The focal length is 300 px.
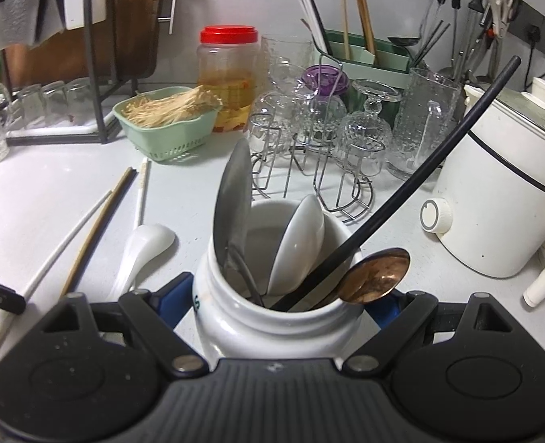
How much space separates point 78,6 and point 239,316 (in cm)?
44.2

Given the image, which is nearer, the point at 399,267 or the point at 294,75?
the point at 399,267

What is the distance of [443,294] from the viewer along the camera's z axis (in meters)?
0.27

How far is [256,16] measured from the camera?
0.42 m

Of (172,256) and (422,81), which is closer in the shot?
(172,256)

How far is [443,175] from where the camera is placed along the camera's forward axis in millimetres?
315

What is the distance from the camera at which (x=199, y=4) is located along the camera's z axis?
0.41m

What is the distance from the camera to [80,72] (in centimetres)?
39.2

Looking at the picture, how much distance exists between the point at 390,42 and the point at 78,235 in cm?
55.4

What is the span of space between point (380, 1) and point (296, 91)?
11.26 inches

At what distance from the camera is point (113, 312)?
3.14 inches

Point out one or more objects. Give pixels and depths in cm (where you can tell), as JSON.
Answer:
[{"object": "steel spoon", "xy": [233, 203], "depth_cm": 11.2}, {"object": "long black stick", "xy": [411, 182]}, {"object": "white ceramic spoon", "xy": [297, 238], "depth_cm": 11.5}, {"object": "copper spoon", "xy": [376, 275], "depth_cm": 10.4}, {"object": "white mug", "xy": [272, 318], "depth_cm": 9.8}]

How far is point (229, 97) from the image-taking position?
0.43 metres

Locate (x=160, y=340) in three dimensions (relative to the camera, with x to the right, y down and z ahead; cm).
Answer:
(-2.7, 2.9, 6.5)

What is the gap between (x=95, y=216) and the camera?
29.7 cm

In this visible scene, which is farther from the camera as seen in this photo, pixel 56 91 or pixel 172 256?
pixel 56 91

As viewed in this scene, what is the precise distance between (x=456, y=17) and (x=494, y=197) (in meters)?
0.35

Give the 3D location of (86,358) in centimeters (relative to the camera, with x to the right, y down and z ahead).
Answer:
(-4.2, 3.1, 5.2)
